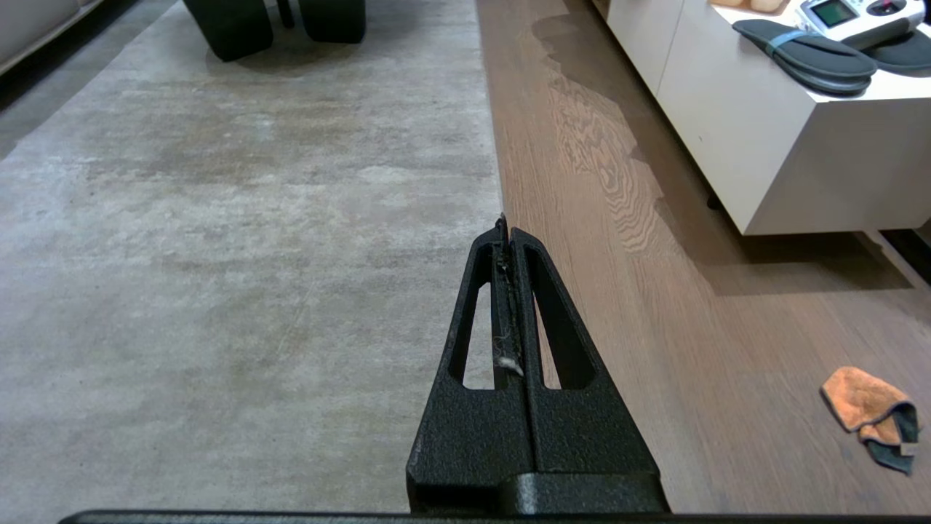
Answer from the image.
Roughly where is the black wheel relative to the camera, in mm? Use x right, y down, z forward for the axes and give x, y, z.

(-516, -940, 1792)

